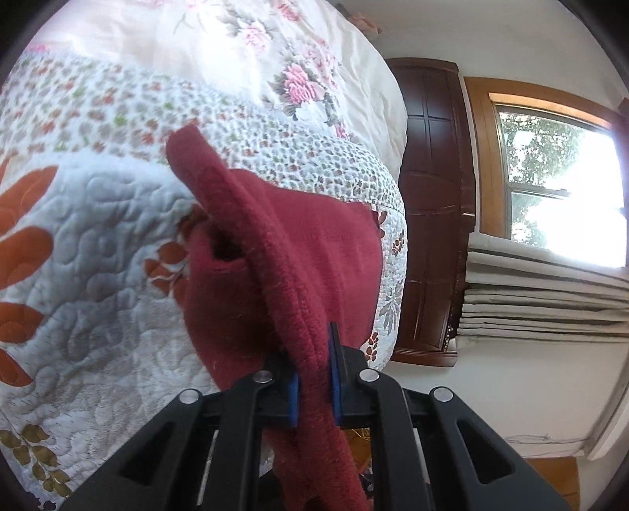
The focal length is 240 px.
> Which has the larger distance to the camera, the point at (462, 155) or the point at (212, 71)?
The point at (462, 155), it's more distant.
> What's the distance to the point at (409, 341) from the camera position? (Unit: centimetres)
Approximately 121.7 cm.
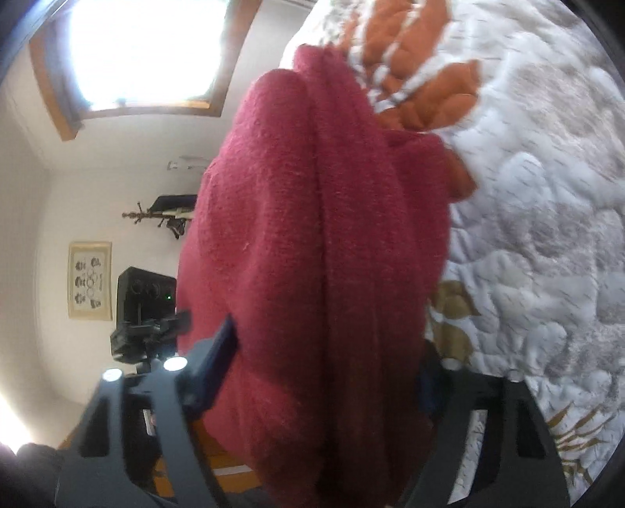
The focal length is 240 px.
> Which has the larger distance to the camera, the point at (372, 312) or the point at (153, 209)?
The point at (153, 209), it's more distant.
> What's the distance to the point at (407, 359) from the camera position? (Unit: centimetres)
Approximately 7.3 cm.
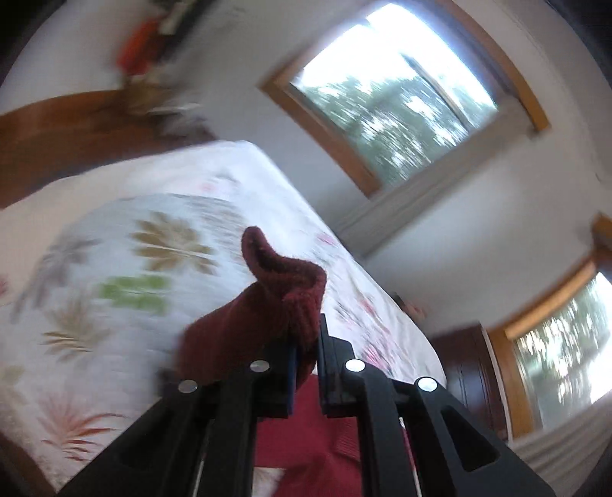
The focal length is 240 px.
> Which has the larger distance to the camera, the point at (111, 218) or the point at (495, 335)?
The point at (495, 335), it's more distant.
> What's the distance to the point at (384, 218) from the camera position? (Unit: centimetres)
Approximately 173.0 cm.
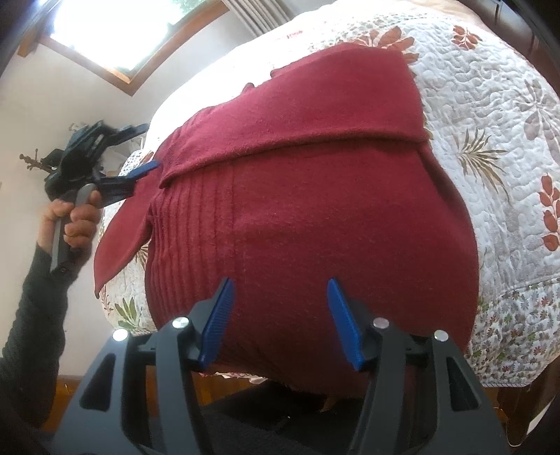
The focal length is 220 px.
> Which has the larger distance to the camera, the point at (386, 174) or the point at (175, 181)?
The point at (175, 181), it's more distant.
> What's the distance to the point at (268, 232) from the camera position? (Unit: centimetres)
Approximately 20.0 cm.
